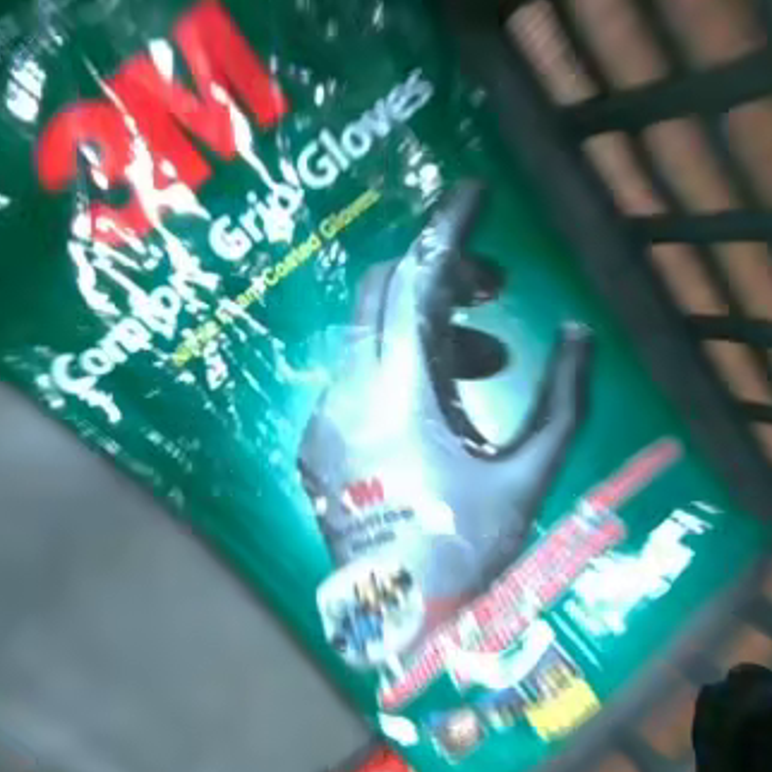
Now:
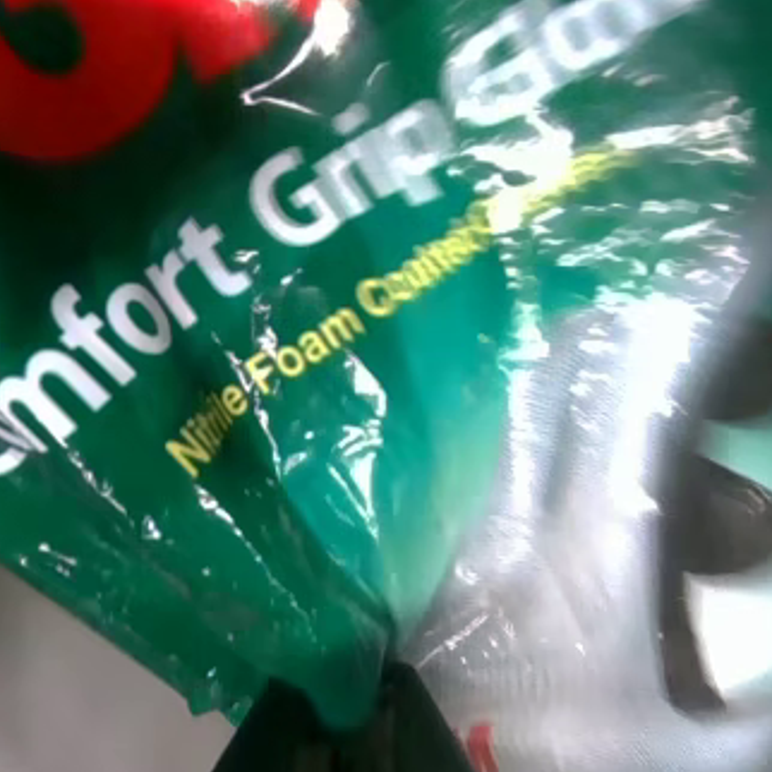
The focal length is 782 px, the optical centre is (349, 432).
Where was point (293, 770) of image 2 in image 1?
on the gripper
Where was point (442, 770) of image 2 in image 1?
on the gripper
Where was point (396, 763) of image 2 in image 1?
on the gripper
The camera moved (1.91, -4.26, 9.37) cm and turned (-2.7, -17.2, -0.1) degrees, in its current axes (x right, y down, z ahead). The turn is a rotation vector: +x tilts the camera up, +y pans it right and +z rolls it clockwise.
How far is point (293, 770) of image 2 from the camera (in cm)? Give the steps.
In image 1: it moves with the camera, so can't triangulate
Depth ~ 6.9 cm
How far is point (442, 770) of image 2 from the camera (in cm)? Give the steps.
In image 1: it moves with the camera, so can't triangulate
Depth ~ 6.6 cm
